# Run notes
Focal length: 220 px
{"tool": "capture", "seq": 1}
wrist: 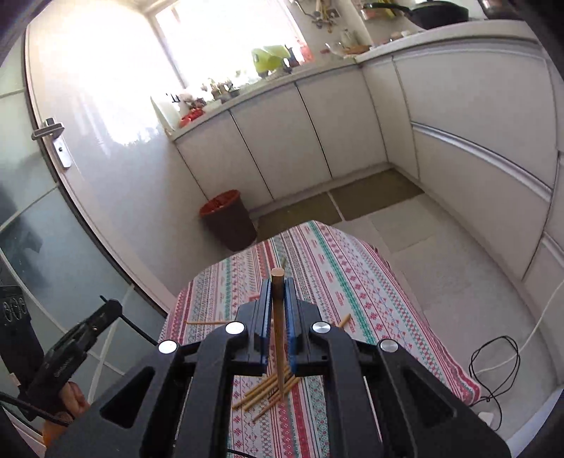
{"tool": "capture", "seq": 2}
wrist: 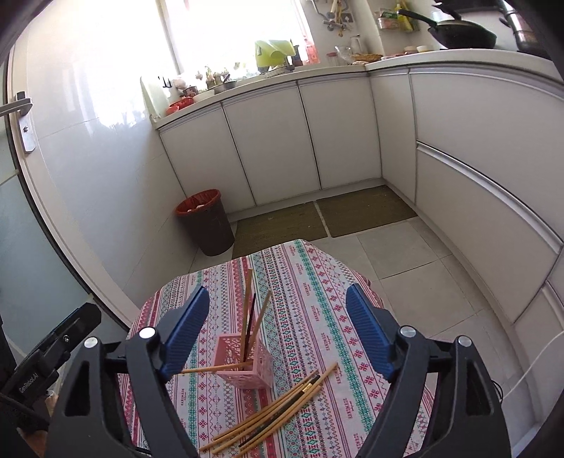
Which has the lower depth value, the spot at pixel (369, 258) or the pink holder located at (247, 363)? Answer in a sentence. It looks like the pink holder located at (247, 363) is nearer.
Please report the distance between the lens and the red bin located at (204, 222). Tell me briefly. Depth: 1.04 m.
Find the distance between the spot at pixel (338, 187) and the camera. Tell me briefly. Roughly 1.28 m.
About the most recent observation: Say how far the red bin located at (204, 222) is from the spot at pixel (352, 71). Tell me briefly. Looks like 1.12 m.
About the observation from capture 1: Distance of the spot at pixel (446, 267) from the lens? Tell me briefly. 0.62 m, roughly.
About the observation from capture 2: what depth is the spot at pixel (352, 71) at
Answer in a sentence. It's about 0.86 m away.
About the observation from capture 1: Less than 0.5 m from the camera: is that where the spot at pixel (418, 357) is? Yes
